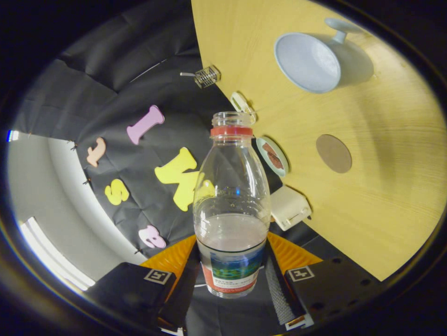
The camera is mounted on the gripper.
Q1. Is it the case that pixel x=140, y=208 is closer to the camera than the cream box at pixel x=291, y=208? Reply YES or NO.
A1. NO

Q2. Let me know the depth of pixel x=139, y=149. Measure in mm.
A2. It's about 927mm away.

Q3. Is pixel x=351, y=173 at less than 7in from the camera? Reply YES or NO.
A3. NO

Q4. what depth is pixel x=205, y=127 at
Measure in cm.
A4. Pixel x=205, y=127 sits about 83.4cm away.

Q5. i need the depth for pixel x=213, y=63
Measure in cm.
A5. It's about 50.6cm away.

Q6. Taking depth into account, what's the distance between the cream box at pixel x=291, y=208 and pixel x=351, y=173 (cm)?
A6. Looks like 32.7cm.

